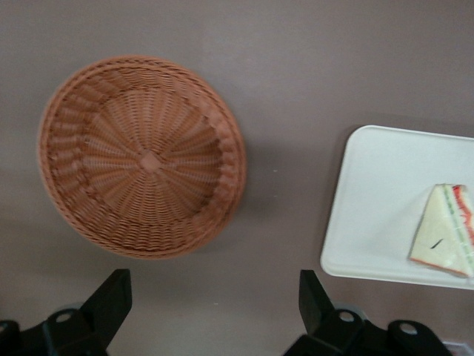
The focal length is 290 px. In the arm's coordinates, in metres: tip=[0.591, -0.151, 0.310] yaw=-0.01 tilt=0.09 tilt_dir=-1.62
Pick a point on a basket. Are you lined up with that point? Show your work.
Basket: pixel (141, 156)
Going straight down, the gripper lands at: (230, 171)
Offset right in the picture: about -0.136 m
Offset up in the picture: about 0.020 m
Picture right, in the arm's axes = (cos(yaw), sin(yaw)) = (cos(-0.01), sin(-0.01)) = (1.000, -0.010)
Picture up, in the arm's axes = (-sin(yaw), cos(yaw)) = (0.010, 1.000)
Move = offset right * picture right + offset up * picture up = -0.136 * (1.000, -0.010) + 0.020 * (0.010, 1.000) = (-0.136, 0.021) m
Target = tip + move = (0.591, -0.151) + (-0.136, 0.021) = (0.455, -0.130) m
Length of the move = sqrt((-0.136)^2 + 0.021^2) = 0.138 m
Lined up (within 0.02 m)? 0.138 >= 0.02, so no
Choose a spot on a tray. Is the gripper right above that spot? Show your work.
Tray: pixel (378, 201)
Going straight down, the gripper lands at: (230, 171)
Offset right in the picture: about 0.246 m
Offset up in the picture: about -0.061 m
Picture right, in the arm's axes = (cos(yaw), sin(yaw)) = (cos(-0.01), sin(-0.01)) = (1.000, -0.010)
Picture up, in the arm's axes = (-sin(yaw), cos(yaw)) = (0.010, 1.000)
Move = offset right * picture right + offset up * picture up = 0.246 * (1.000, -0.010) + (-0.061) * (0.010, 1.000) = (0.245, -0.063) m
Target = tip + move = (0.591, -0.151) + (0.245, -0.063) = (0.836, -0.214) m
Length of the move = sqrt(0.245^2 + (-0.063)^2) = 0.253 m
Lined up (within 0.02 m)? 0.253 >= 0.02, so no
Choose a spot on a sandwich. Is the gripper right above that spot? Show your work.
Sandwich: pixel (444, 239)
Going straight down, the gripper lands at: (230, 171)
Offset right in the picture: about 0.327 m
Offset up in the picture: about -0.104 m
Picture right, in the arm's axes = (cos(yaw), sin(yaw)) = (cos(-0.01), sin(-0.01)) = (1.000, -0.010)
Picture up, in the arm's axes = (-sin(yaw), cos(yaw)) = (0.010, 1.000)
Move = offset right * picture right + offset up * picture up = 0.327 * (1.000, -0.010) + (-0.104) * (0.010, 1.000) = (0.326, -0.107) m
Target = tip + move = (0.591, -0.151) + (0.326, -0.107) = (0.917, -0.258) m
Length of the move = sqrt(0.326^2 + (-0.107)^2) = 0.343 m
Lined up (within 0.02 m)? 0.343 >= 0.02, so no
